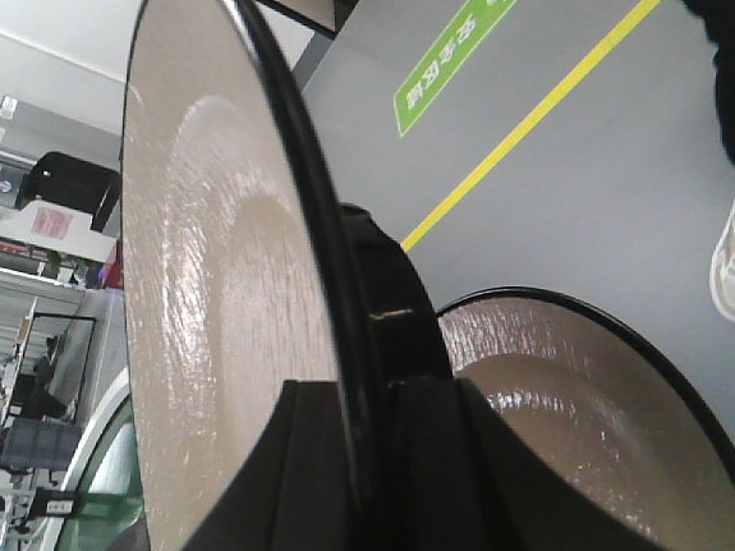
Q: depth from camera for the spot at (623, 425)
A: 270 millimetres
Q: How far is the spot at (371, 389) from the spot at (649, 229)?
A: 1348 millimetres
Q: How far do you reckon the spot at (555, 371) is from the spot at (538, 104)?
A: 1577 millimetres
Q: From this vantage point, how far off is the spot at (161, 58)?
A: 189 millimetres
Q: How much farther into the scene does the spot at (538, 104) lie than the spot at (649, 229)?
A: 429 millimetres
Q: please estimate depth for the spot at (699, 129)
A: 1273 millimetres
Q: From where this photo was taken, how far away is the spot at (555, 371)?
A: 291 millimetres
